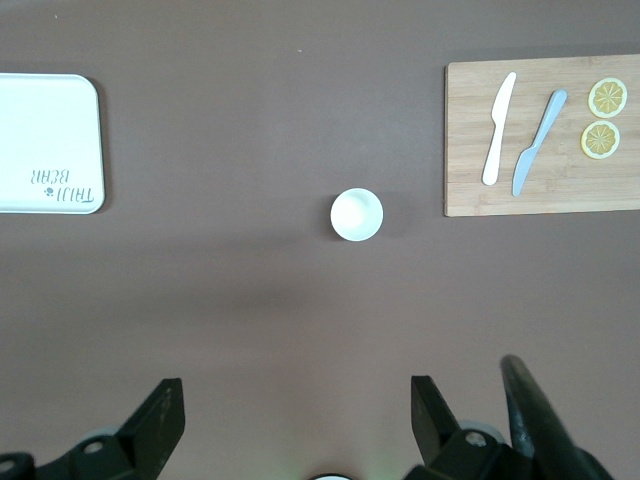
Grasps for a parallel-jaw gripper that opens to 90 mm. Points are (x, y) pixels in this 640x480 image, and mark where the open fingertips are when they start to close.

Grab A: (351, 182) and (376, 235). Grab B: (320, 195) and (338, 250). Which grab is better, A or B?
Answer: A

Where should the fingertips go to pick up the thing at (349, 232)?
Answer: [[332, 232], [378, 194]]

